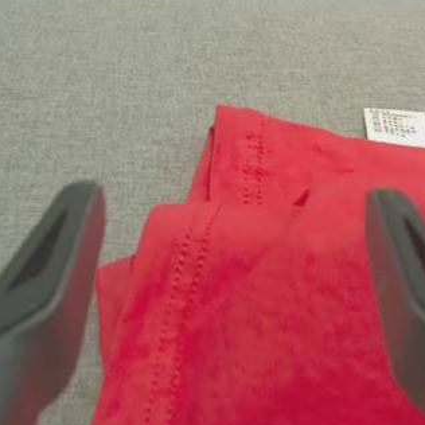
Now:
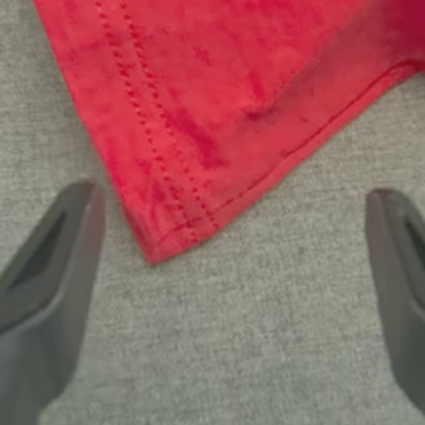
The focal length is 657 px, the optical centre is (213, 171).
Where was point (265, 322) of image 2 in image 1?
out of view
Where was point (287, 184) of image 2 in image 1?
out of view
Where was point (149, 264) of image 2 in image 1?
out of view
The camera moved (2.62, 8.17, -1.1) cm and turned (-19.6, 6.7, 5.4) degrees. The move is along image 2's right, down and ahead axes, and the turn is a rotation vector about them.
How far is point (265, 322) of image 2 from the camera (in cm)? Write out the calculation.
In image 1: out of view, so can't triangulate
Depth ~ 14.5 cm
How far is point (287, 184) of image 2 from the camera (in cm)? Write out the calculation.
In image 1: out of view, so can't triangulate
Depth ~ 15.8 cm
